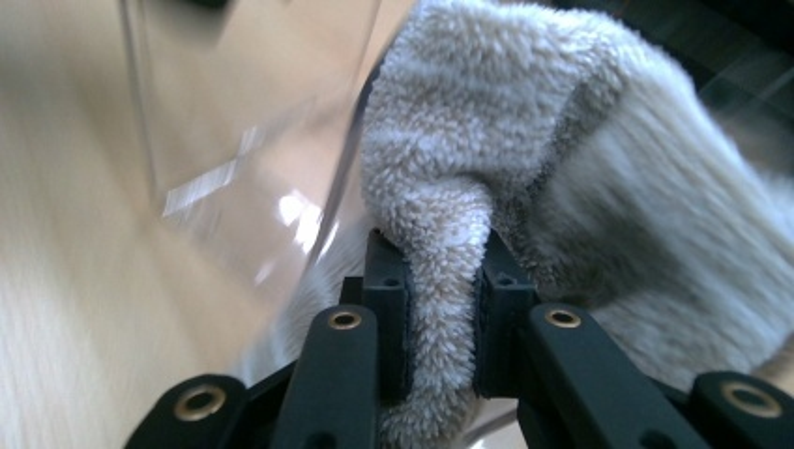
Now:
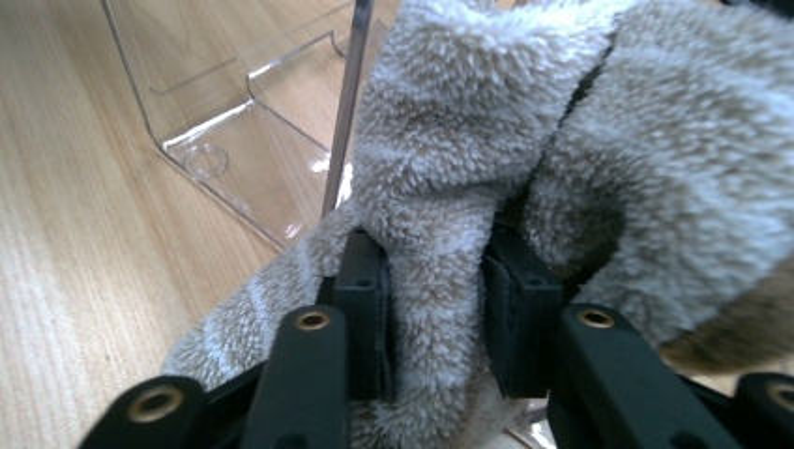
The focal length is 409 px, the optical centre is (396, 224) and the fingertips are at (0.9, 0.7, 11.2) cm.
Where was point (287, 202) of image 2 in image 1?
[273, 264]
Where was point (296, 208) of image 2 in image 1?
[282, 270]
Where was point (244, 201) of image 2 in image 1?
[236, 262]
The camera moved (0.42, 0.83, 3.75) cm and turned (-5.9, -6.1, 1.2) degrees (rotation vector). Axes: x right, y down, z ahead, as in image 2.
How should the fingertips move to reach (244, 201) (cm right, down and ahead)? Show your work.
Match in image 1: (236, 262)
Lens distortion: small
With the camera's turn undone = (236, 262) rotated by (5.9, 6.1, -1.2) degrees = (285, 222)
Shift in x = 285 - 244 = 41 px
Pixels from centre = 285 - 396 = -111 px
Depth = (focal length × move right - pixels from centre × move ahead) / shift = (409 × 0.42 - (-111) × 3.75) / 41 = (171.78 - (-416.25)) / 41 = 588.03 / 41 = 14.3 cm
Right of the camera = (x - centre x) × depth / focal length = (244 - 396) × 14.3 / 409 = -5.3 cm
Down from the camera = (y - centre y) × depth / focal length = (201 - 224) × 14.3 / 409 = -0.8 cm
Offset = (right, down, depth) - fingertips = (-5.3, -0.8, 14.3) - (0.9, 0.7, 11.2) = (-6.2, -1.5, 3.1) cm
Between the fingers? no
